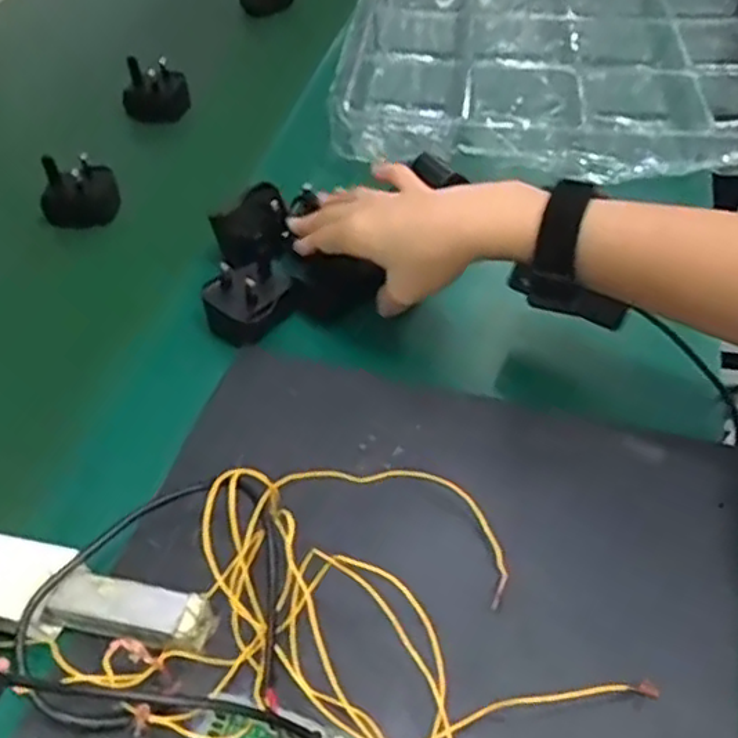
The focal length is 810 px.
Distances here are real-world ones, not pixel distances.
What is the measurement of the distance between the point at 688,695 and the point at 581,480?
11.7cm

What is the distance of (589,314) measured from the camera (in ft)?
1.517

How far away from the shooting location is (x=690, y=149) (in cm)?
59.1

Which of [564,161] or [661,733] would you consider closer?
[661,733]

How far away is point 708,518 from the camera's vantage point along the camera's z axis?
40.1cm

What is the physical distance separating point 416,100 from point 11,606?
0.523m

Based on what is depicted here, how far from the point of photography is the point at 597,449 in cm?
43.1

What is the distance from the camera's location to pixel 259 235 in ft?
1.728

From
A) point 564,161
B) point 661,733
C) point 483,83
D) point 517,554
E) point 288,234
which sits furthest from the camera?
point 483,83

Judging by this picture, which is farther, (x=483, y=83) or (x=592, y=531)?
(x=483, y=83)

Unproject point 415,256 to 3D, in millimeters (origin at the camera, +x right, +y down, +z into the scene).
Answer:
(24, -59, 426)

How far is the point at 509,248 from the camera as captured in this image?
1.337ft

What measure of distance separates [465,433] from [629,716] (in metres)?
0.163

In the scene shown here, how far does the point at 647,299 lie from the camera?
0.398m

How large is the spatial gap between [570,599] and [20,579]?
252 mm

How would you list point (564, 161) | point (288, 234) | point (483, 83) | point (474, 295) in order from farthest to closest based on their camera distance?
point (483, 83) > point (564, 161) > point (288, 234) > point (474, 295)

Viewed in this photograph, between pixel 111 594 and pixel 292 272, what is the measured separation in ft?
0.775

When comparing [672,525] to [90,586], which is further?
[672,525]

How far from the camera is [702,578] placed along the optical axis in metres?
0.375

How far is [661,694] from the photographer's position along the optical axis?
0.338m

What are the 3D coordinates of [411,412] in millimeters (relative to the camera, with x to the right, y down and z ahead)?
(23, 24, 448)

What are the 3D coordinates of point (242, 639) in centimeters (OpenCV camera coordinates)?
(-5.7, 12.2, 35.8)

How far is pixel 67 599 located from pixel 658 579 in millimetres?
272
